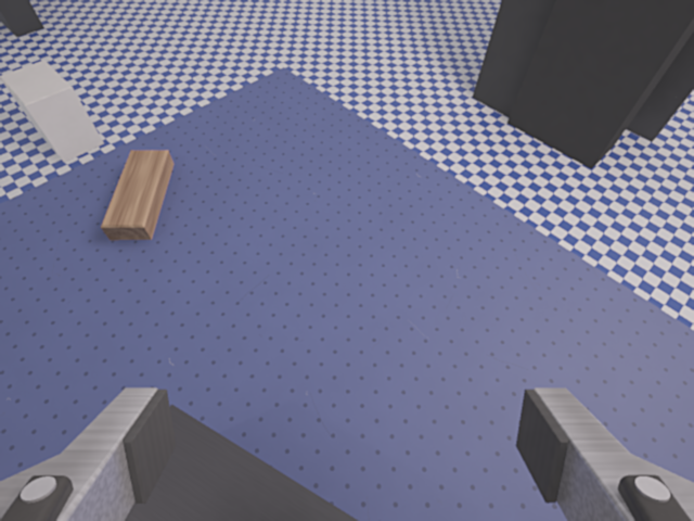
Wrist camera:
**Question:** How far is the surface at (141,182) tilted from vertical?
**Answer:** 90°

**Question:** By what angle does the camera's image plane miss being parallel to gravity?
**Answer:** 55°

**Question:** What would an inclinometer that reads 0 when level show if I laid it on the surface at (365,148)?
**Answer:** 0°

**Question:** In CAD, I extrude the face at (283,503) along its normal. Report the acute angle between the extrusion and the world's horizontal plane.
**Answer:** 90°

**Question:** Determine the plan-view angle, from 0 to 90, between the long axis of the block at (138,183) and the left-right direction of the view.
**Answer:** 88°

